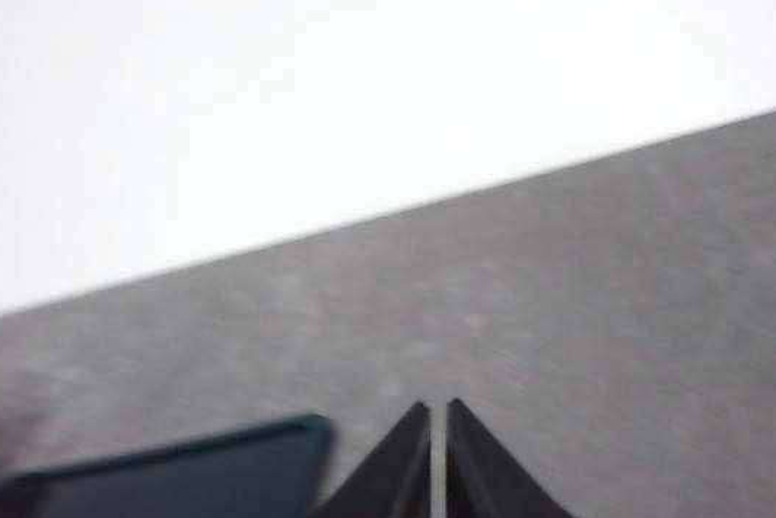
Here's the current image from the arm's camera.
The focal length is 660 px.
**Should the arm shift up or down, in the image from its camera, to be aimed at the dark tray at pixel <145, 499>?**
Down

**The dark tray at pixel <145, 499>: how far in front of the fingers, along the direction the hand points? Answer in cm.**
23.2 centimeters

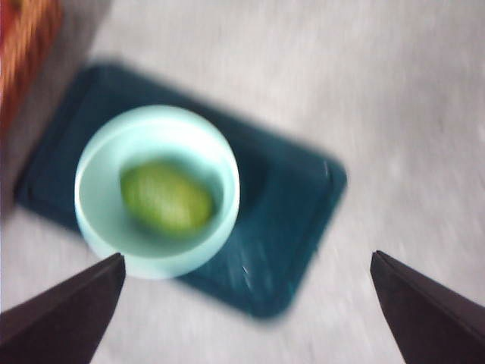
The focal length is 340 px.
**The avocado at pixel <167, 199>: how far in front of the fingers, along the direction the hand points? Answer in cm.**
12.8 centimeters

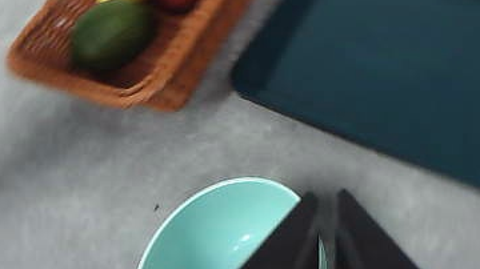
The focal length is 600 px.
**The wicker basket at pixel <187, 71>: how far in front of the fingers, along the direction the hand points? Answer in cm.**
36.1 centimeters

